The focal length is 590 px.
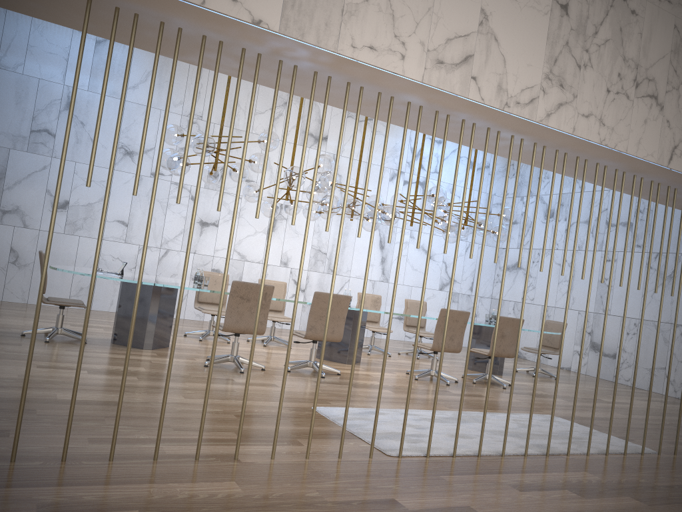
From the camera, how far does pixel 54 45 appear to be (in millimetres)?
9946

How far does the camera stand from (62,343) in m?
6.66

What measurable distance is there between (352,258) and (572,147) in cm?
816

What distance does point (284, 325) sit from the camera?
1202cm

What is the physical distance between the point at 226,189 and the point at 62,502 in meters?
9.09

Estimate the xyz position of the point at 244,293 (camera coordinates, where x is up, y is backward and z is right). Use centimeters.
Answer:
(-41, -652, -107)

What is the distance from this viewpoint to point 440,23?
3.84 meters

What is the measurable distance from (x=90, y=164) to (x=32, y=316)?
633 centimetres

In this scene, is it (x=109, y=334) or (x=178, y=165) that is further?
(x=109, y=334)

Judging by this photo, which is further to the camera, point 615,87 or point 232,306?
point 232,306

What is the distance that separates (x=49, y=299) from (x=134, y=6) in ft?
14.8

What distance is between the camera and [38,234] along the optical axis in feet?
32.6

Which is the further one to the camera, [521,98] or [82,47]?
[521,98]

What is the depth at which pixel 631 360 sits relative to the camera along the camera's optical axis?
36.0ft

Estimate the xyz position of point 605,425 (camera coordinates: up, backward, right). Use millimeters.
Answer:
(-1881, -6580, 2942)

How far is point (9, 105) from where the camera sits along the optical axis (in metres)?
9.68

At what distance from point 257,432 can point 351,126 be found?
30.5 ft

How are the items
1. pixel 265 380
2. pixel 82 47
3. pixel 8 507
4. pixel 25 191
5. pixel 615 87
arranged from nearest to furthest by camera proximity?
pixel 8 507 → pixel 82 47 → pixel 615 87 → pixel 265 380 → pixel 25 191

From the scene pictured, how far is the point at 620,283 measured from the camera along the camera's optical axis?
5134 millimetres

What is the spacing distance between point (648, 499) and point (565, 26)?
3390 mm

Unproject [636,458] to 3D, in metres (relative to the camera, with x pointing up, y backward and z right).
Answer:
(-1.77, -5.18, 2.59)

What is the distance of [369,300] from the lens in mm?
10420

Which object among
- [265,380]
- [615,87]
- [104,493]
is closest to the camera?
[104,493]
